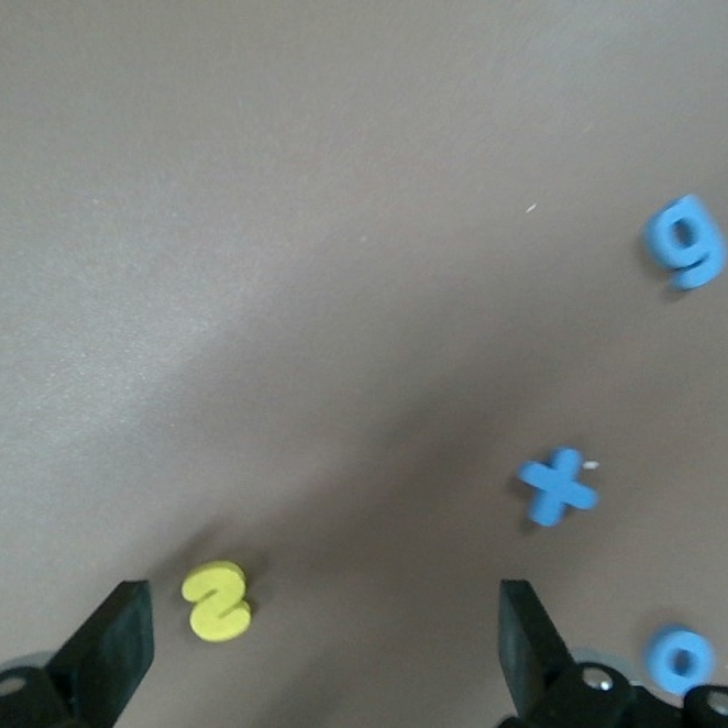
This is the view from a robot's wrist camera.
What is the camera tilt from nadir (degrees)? 10
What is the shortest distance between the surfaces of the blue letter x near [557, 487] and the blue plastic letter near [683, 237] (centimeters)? 7.9
